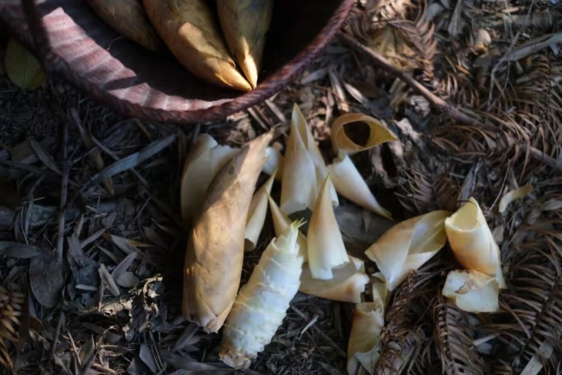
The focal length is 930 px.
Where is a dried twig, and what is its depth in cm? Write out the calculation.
Location: (63, 192)
Edges: (60, 261), (66, 121)
Size in the image = sqrt((66 - 60)^2 + (261 - 121)^2) = 140 px
Real size: about 16.0 cm
Depth = focal length * real size / size in the image = 930 * 16.0 / 140 = 106.3 cm
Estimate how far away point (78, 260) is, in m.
1.05
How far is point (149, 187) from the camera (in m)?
1.09
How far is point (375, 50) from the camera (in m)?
1.16
